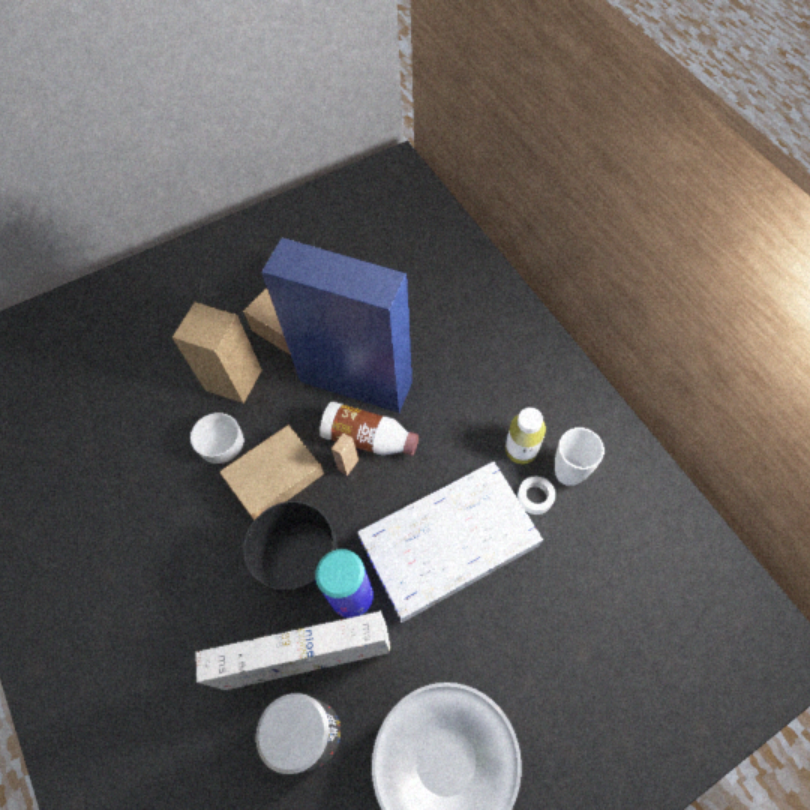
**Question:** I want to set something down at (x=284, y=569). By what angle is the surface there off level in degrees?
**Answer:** 0

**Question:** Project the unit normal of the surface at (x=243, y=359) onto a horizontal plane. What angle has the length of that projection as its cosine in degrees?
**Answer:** 0

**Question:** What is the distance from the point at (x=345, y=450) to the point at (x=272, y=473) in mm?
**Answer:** 109

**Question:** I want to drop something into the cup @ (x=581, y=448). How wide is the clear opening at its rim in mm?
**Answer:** 54

